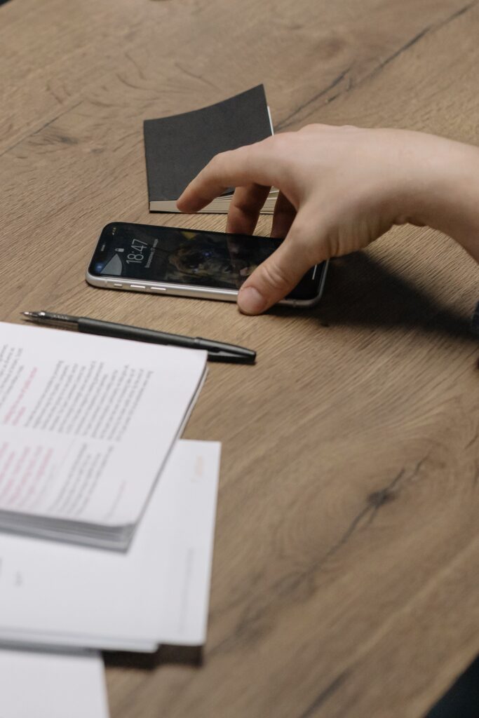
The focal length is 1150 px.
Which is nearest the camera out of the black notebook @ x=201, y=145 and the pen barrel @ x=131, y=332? the pen barrel
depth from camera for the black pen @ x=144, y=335 about 27.0in
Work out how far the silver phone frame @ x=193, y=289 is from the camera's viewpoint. about 27.9in
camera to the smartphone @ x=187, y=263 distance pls about 28.4in
